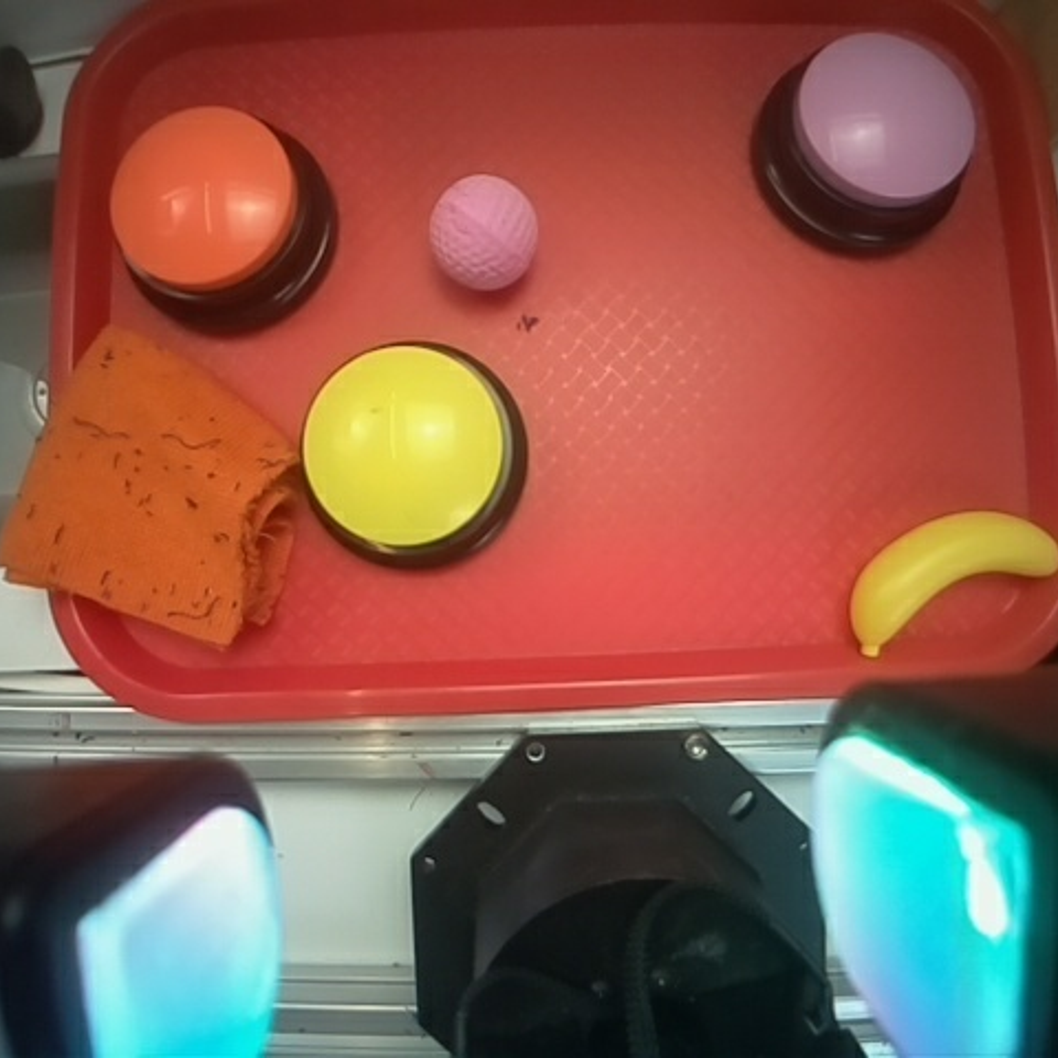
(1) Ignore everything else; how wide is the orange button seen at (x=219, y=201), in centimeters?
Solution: The orange button seen at (x=219, y=201): about 7.0 cm.
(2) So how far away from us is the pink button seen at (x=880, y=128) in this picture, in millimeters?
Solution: 260 mm or so.
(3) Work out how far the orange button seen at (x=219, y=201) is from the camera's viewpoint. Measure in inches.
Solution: I'd say 10.0 in.
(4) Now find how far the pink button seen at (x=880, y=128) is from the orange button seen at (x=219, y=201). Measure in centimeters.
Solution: They're about 24.4 cm apart.
